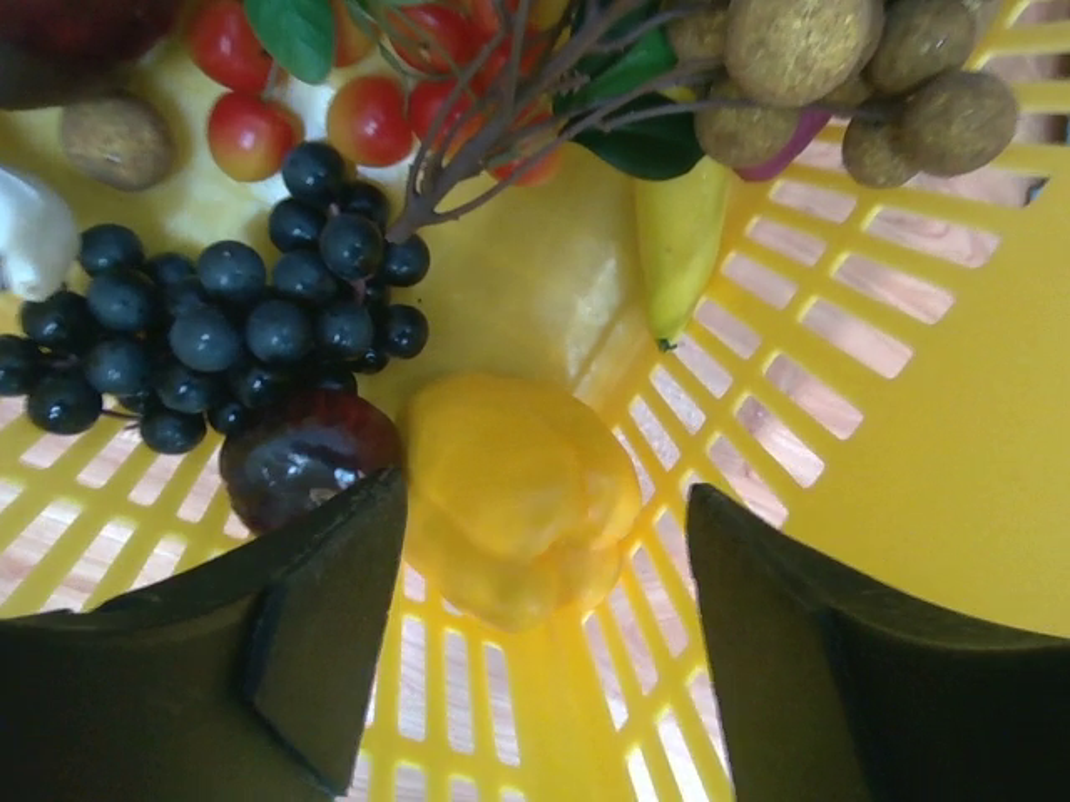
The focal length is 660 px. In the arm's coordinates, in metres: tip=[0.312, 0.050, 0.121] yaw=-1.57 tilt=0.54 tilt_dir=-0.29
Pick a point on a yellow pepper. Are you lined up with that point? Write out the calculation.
Yellow pepper: at (522, 480)
Where the gripper would land: (514, 401)
Error right in the image ≈ 0.000 m
Error up in the image ≈ -0.014 m
Image right, in the arm's axes = (cos(yaw), sin(yaw)) = (cos(-1.57), sin(-1.57)) = (0.001, -1.000)
Image up, in the arm's axes = (-sin(yaw), cos(yaw)) = (1.000, 0.001)
Move = error right * image right + error up * image up = 0.000 * (0.001, -1.000) + (-0.014) * (1.000, 0.001) = (-0.014, 0.000) m
Goal = tip + move = (0.312, 0.050) + (-0.014, 0.000) = (0.298, 0.050) m
Length of the move = sqrt((-0.014)^2 + 0.000^2) = 0.014 m
Lined up (within 0.02 m)? 0.014 < 0.02, so yes
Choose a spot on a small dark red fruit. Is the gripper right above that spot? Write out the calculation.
Small dark red fruit: at (318, 443)
Where the gripper would land: (514, 401)
Error right in the image ≈ -0.057 m
Error up in the image ≈ -0.005 m
Image right, in the arm's axes = (cos(yaw), sin(yaw)) = (cos(-1.57), sin(-1.57)) = (0.001, -1.000)
Image up, in the arm's axes = (-sin(yaw), cos(yaw)) = (1.000, 0.001)
Move = error right * image right + error up * image up = -0.057 * (0.001, -1.000) + (-0.005) * (1.000, 0.001) = (-0.005, 0.057) m
Goal = tip + move = (0.312, 0.050) + (-0.005, 0.057) = (0.307, 0.107) m
Length of the move = sqrt((-0.005)^2 + 0.057^2) = 0.057 m
Lined up (within 0.02 m)? 0.057 >= 0.02, so no
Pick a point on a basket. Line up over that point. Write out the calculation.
Basket: at (863, 380)
Where the gripper would land: (514, 401)
Error right in the image ≈ 0.081 m
Error up in the image ≈ 0.021 m
Image right, in the arm's axes = (cos(yaw), sin(yaw)) = (cos(-1.57), sin(-1.57)) = (0.001, -1.000)
Image up, in the arm's axes = (-sin(yaw), cos(yaw)) = (1.000, 0.001)
Move = error right * image right + error up * image up = 0.081 * (0.001, -1.000) + 0.021 * (1.000, 0.001) = (0.021, -0.081) m
Goal = tip + move = (0.312, 0.050) + (0.021, -0.081) = (0.333, -0.031) m
Length of the move = sqrt(0.021^2 + (-0.081)^2) = 0.084 m
Lined up already (within 0.02 m)? 0.084 >= 0.02, so no
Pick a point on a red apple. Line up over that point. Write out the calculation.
Red apple: at (254, 132)
Where the gripper would land: (514, 401)
Error right in the image ≈ -0.073 m
Error up in the image ≈ 0.077 m
Image right, in the arm's axes = (cos(yaw), sin(yaw)) = (cos(-1.57), sin(-1.57)) = (0.001, -1.000)
Image up, in the arm's axes = (-sin(yaw), cos(yaw)) = (1.000, 0.001)
Move = error right * image right + error up * image up = -0.073 * (0.001, -1.000) + 0.077 * (1.000, 0.001) = (0.077, 0.073) m
Goal = tip + move = (0.312, 0.050) + (0.077, 0.073) = (0.389, 0.123) m
Length of the move = sqrt(0.077^2 + 0.073^2) = 0.106 m
Lined up already (within 0.02 m)? 0.106 >= 0.02, so no
